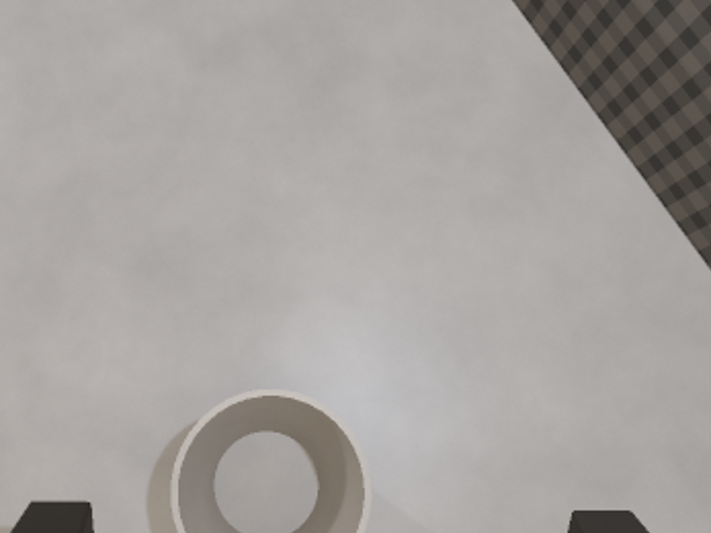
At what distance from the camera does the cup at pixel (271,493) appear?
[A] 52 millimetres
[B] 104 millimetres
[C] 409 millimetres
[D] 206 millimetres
C
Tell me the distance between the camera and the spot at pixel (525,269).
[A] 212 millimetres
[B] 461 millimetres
B
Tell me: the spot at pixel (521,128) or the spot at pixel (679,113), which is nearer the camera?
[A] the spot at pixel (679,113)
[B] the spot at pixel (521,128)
B
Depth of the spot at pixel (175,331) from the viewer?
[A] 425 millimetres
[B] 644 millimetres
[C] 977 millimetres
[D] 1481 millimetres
A
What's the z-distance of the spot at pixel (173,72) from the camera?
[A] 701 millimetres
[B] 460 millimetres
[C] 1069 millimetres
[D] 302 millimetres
B
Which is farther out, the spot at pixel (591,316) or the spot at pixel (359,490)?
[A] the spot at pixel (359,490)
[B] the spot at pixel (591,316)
B
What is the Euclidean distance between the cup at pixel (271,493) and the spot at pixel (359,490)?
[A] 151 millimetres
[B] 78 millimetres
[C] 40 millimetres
B
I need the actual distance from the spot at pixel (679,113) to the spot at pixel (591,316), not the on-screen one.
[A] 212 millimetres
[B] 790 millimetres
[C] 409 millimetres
C
